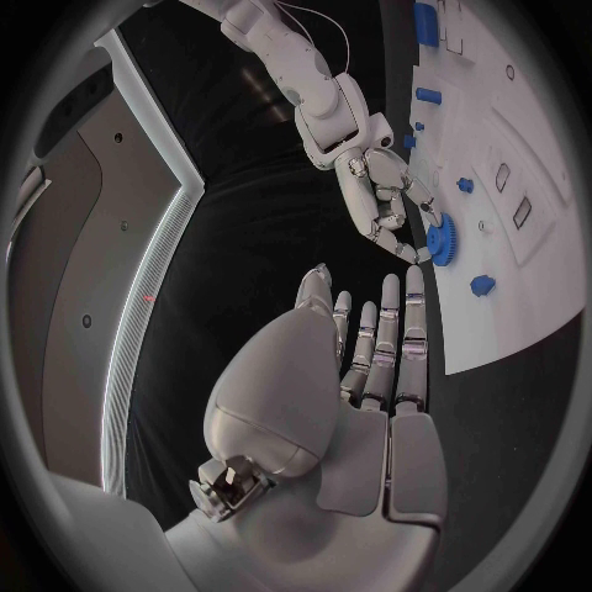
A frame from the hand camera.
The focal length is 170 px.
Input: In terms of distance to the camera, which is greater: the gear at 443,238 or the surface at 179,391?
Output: The surface at 179,391
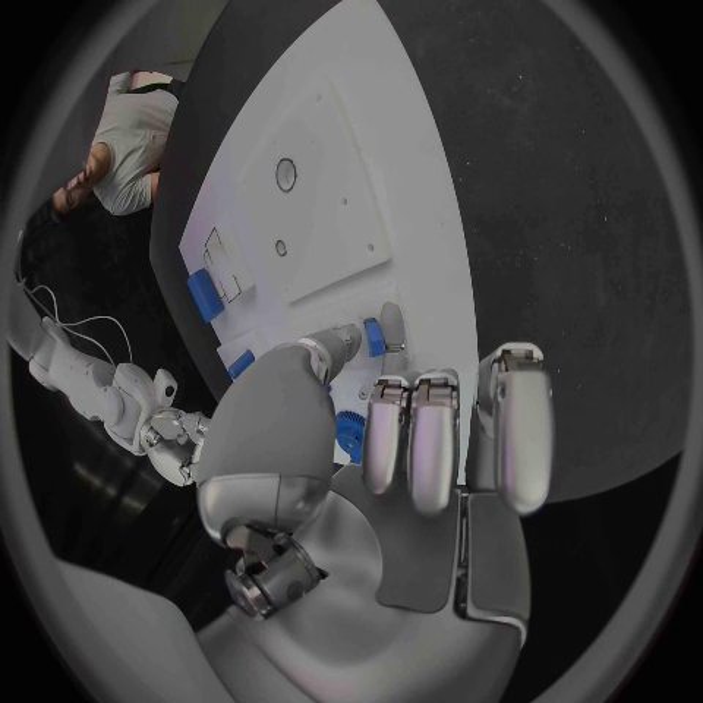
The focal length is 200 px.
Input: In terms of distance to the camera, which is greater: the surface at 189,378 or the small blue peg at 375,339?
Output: The surface at 189,378
